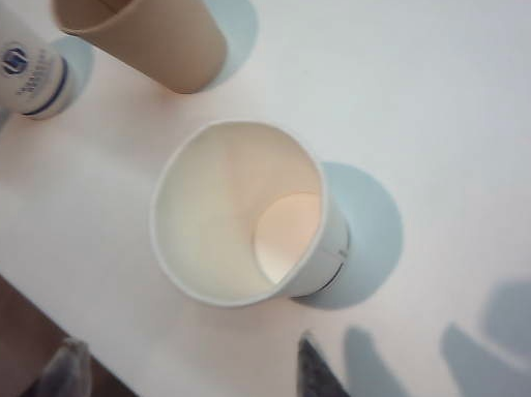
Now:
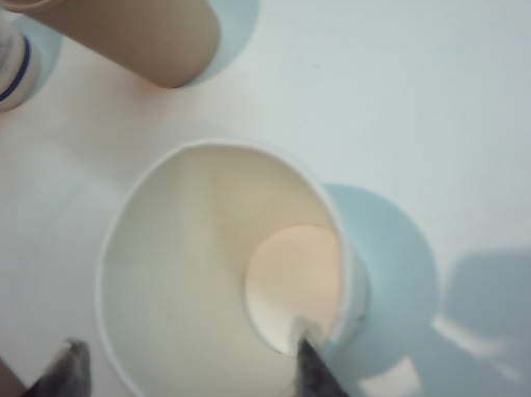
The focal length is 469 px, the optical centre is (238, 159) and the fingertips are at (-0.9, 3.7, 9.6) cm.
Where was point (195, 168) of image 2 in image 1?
[219, 141]
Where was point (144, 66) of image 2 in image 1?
[166, 77]
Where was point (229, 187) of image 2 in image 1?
[241, 157]
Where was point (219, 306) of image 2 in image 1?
[234, 252]
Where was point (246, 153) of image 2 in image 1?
[259, 128]
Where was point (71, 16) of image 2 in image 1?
[118, 38]
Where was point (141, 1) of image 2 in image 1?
[168, 25]
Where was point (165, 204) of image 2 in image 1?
[195, 168]
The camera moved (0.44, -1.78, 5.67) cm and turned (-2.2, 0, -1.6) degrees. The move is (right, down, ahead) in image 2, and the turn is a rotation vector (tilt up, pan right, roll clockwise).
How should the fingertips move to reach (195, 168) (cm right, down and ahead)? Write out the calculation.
Match in image 1: (219, 141)
Lens distortion: small
With the camera's turn undone = (219, 141) rotated by (2.2, 0, 1.6) degrees = (220, 122)
Disparity in y = 122 − 168 = -46 px
Pixels from centre = 122 − 159 = -37 px
Depth = (focal length × move down − pixels from centre × move ahead) / disparity = (469 × (-1.78) − (-37) × 5.67) / (-46) = (-834.82 − (-209.79)) / (-46) = -625.03 / (-46) = 13.6 cm
Right of the camera = (x − centre x) × depth / focal length = (195 − 238) × 13.6 / 469 = -1.2 cm
Down from the camera = (y − centre y) × depth / focal length = (168 − 159) × 13.6 / 469 = 0.3 cm
From the fingertips = (right, down, depth) − fingertips = (-1.2, 0.3, 13.6) − (-0.9, 3.7, 9.6) = (-0.3, -3.4, 4.0) cm
If I closed now, would that point be between the fingertips? no
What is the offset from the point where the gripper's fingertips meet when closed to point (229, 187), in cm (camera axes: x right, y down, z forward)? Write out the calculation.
Match in image 1: (241, 157)
Lens distortion: small
With the camera's turn undone = (241, 157) rotated by (2.2, 0, 1.6) degrees = (241, 139)
Disparity in y = 139 − 187 = -48 px
Pixels from centre = 139 − 159 = -20 px
Depth = (focal length × move down − pixels from centre × move ahead) / disparity = (469 × (-1.78) − (-20) × 5.67) / (-48) = (-834.82 − (-113.4)) / (-48) = -721.42 / (-48) = 15.0 cm
Right of the camera = (x − centre x) × depth / focal length = (229 − 238) × 15.0 / 469 = -0.3 cm
Down from the camera = (y − centre y) × depth / focal length = (187 − 159) × 15.0 / 469 = 0.9 cm
From the fingertips = (right, down, depth) − fingertips = (-0.3, 0.9, 15.0) − (-0.9, 3.7, 9.6) = (0.6, -2.8, 5.4) cm
If I closed now, would that point be between the fingertips? no
